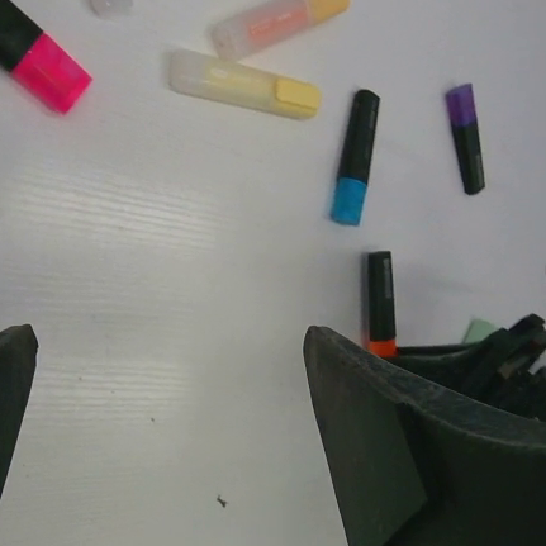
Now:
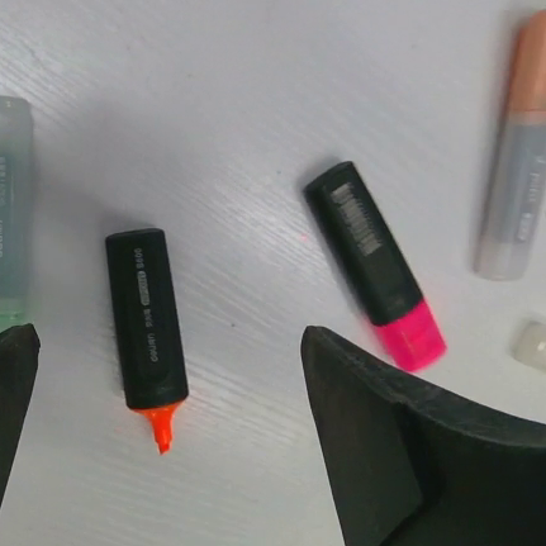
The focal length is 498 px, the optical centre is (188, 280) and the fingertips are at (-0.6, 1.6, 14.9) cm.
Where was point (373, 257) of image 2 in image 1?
out of view
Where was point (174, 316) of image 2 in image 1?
out of view
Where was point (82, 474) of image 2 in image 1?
out of view
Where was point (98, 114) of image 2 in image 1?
out of view
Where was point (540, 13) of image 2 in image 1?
out of view
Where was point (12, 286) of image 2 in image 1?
out of view
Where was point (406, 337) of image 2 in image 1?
[43, 71]
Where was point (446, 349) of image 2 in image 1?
[92, 80]
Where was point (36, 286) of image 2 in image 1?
out of view
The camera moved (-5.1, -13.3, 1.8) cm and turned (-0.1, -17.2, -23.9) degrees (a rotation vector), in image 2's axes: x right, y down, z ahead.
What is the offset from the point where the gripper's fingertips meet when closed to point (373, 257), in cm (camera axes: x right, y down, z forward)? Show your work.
Same point in image 1: out of view, so can't triangulate
Depth by eye ≈ 21.3 cm
Right of the camera = (x − centre x) × depth ÷ focal length = (373 − 188) × 21.3 ÷ 498 = 7.9 cm
Down from the camera = (y − centre y) × depth ÷ focal length = (257 − 280) × 21.3 ÷ 498 = -1.0 cm
From the fingertips = (right, down, depth) − fingertips = (7.9, -1.0, 21.3) − (-0.6, 1.6, 14.9) = (8.5, -2.6, 6.4) cm
Between the fingers? no
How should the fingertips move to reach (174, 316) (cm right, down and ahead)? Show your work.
Same point in image 1: out of view, so can't triangulate
Depth by eye ≈ 20.4 cm
Right of the camera = (x − centre x) × depth ÷ focal length = (174 − 188) × 20.4 ÷ 498 = -0.6 cm
Down from the camera = (y − centre y) × depth ÷ focal length = (316 − 280) × 20.4 ÷ 498 = 1.5 cm
From the fingertips = (right, down, depth) − fingertips = (-0.6, 1.5, 20.4) − (-0.6, 1.6, 14.9) = (0.0, -0.1, 5.5) cm
Between the fingers? no
